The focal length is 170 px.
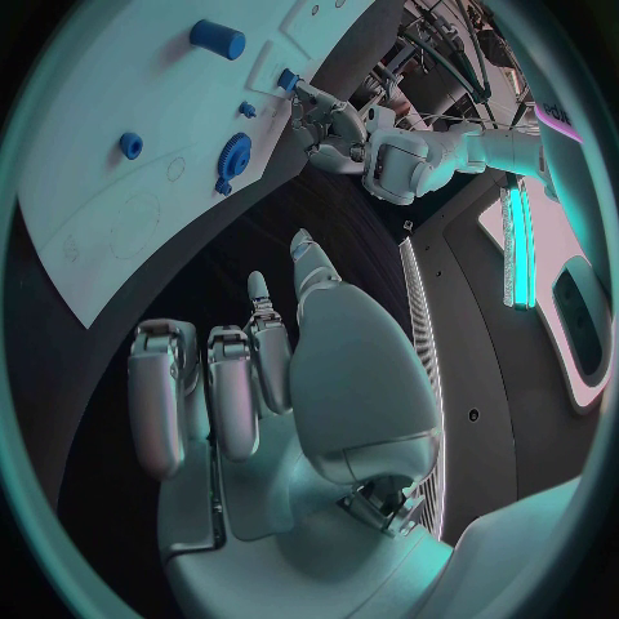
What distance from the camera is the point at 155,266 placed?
198mm

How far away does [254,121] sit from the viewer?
0.190 meters

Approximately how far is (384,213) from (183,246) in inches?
105.78

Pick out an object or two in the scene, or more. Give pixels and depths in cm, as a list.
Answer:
- gear (236, 154): 19.2 cm

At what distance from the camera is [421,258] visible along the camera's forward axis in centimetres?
206.9

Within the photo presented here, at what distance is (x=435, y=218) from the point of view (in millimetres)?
2074

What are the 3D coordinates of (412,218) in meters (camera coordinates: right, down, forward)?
(1.663, -1.129, 2.257)

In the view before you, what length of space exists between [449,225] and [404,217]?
696mm

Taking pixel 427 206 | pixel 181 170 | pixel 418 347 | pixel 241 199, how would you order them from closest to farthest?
pixel 181 170 < pixel 241 199 < pixel 418 347 < pixel 427 206

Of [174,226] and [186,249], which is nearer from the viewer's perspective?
[174,226]

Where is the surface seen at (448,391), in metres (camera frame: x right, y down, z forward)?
(1.205, 0.554, 1.104)

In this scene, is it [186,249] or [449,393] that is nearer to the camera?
[186,249]

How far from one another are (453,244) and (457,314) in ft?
2.738

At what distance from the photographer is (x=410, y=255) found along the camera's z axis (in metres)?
2.246

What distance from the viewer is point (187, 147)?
123mm

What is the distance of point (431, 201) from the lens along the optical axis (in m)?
2.062

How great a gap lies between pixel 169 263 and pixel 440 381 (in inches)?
71.56

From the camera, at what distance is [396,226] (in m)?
2.325
